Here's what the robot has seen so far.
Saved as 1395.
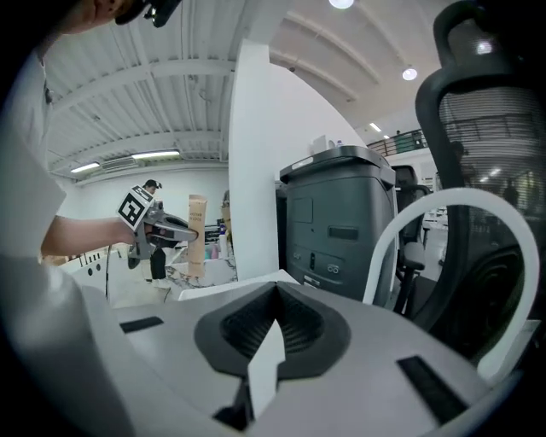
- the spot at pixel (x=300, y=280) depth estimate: 0.7 metres
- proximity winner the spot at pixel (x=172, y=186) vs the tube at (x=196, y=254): the tube at (x=196, y=254)
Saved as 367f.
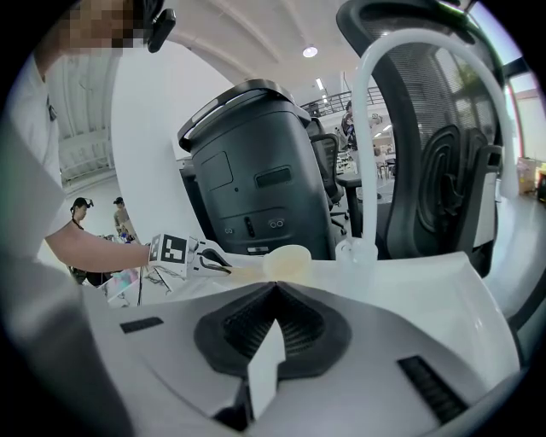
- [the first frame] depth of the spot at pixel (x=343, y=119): 2.2 metres
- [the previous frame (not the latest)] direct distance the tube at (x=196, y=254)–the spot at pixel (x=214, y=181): 4.1 metres
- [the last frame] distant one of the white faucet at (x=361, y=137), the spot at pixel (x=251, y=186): the spot at pixel (x=251, y=186)
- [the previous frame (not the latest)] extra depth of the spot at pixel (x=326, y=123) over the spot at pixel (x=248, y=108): 1.2 metres
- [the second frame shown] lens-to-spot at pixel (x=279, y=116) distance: 0.4 metres
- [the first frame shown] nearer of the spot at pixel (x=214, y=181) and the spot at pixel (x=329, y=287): the spot at pixel (x=329, y=287)
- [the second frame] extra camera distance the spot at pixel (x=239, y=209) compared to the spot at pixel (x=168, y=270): 0.3 metres
